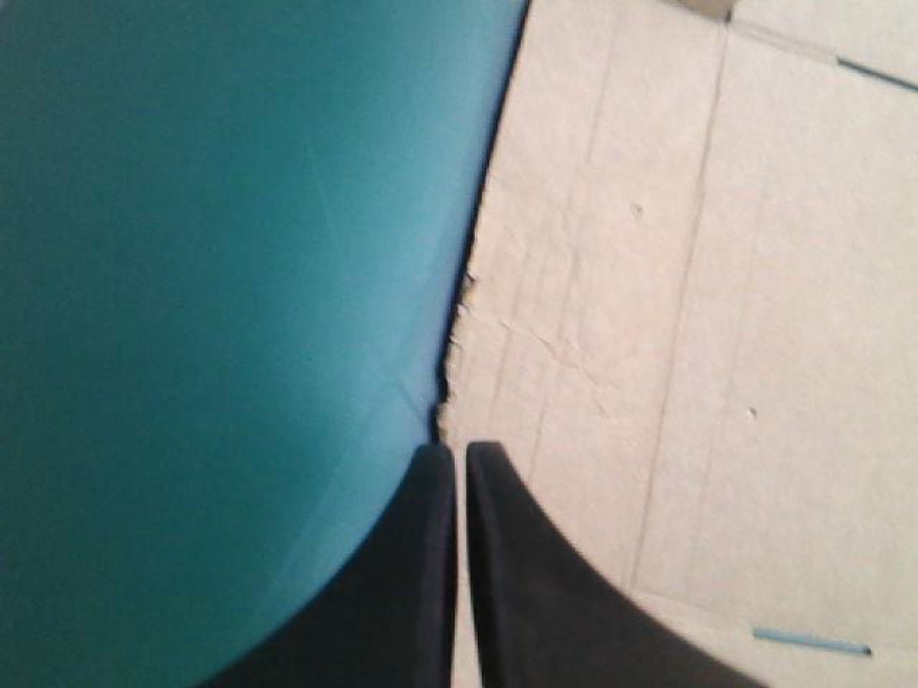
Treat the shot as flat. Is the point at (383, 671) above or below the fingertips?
The point at (383, 671) appears below the fingertips in the shot.
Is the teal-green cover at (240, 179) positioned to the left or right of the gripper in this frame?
The answer is left.
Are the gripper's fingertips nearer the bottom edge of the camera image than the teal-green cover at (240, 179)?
Yes.
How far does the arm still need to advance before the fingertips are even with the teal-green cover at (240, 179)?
19.1 centimeters in the pointing direction.
